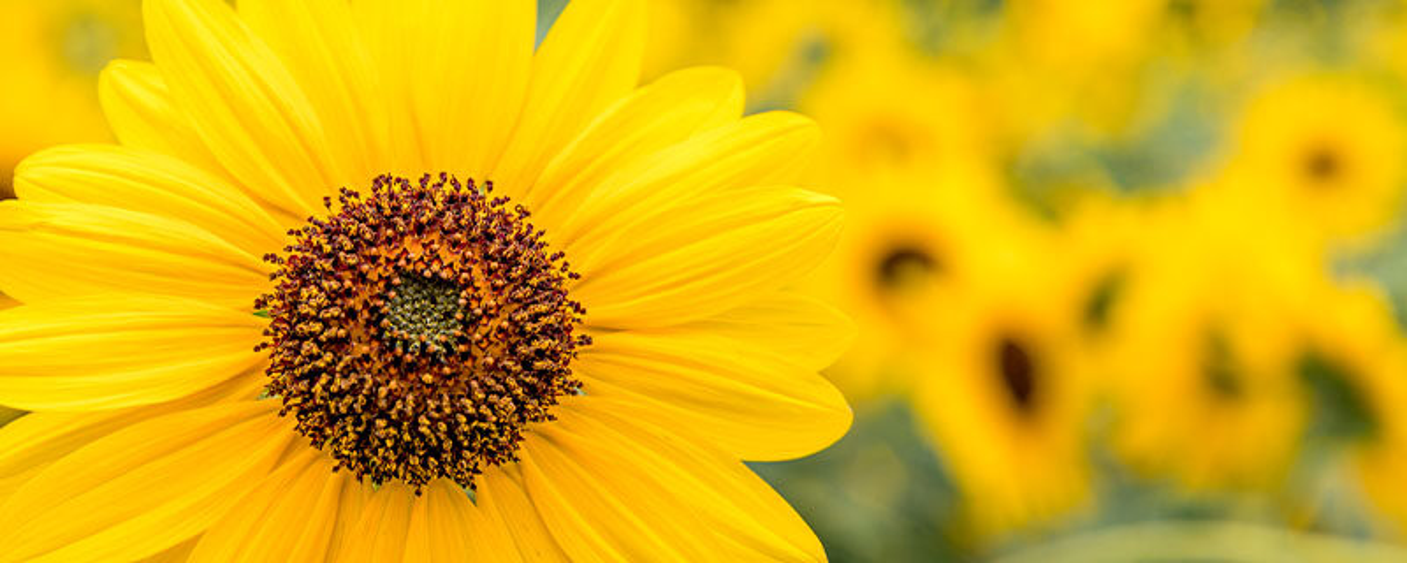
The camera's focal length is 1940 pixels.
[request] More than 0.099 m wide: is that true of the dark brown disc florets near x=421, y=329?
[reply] No.
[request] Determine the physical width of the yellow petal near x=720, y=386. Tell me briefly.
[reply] Around 0.019 m across.
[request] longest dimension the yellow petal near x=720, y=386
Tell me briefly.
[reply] 0.044 m or so.
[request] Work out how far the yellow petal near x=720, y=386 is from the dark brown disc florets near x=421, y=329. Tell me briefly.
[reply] It comes to 0.051 m.
